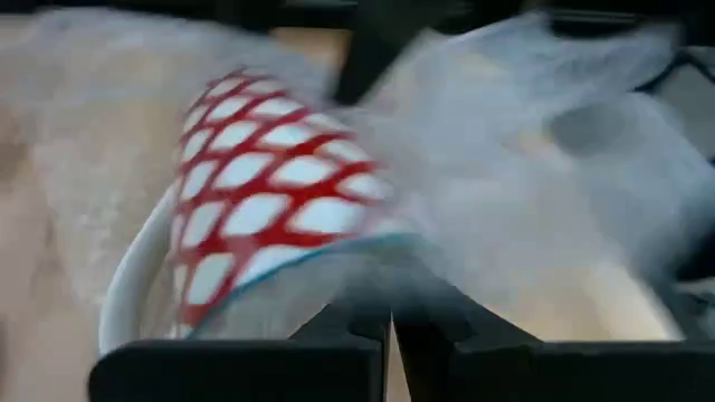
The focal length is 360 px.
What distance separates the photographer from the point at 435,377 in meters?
0.065

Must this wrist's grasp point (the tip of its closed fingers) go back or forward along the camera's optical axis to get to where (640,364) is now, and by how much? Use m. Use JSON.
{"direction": "back", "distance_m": 0.075}

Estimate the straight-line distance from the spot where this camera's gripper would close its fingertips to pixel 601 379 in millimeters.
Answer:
75

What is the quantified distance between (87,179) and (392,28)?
168 mm

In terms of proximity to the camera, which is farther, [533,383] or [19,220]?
[19,220]

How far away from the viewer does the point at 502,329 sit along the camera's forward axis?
0.061 meters

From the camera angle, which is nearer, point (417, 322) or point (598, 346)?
point (598, 346)

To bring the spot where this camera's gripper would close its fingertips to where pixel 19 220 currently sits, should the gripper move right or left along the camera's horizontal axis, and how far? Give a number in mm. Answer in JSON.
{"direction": "left", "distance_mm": 169}

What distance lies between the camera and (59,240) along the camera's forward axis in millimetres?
164

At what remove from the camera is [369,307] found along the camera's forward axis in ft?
0.226

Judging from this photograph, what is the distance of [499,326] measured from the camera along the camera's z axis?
6.2 cm

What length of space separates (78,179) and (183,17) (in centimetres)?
16.2

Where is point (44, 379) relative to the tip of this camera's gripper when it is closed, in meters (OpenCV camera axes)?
(-0.126, 0.045, 0.021)

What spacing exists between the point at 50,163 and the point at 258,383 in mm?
216

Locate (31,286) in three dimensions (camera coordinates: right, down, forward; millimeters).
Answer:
(-138, 34, 150)

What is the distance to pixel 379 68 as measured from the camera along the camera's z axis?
0.129m

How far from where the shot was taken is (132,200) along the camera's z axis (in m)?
0.177

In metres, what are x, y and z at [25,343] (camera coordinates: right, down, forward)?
(-0.128, 0.053, 0.137)

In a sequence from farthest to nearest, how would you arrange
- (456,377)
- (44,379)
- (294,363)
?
(44,379), (456,377), (294,363)

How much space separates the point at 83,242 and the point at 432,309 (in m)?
0.170

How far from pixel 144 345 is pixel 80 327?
14.7 centimetres

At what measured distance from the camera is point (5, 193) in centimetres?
17.4

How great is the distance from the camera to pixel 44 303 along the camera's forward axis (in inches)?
5.79

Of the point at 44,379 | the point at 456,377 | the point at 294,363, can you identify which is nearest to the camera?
the point at 294,363

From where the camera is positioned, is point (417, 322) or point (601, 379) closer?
point (601, 379)

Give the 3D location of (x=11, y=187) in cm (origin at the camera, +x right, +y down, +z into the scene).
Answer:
(-17.2, -0.9, 17.6)

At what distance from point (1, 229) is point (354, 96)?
172 mm
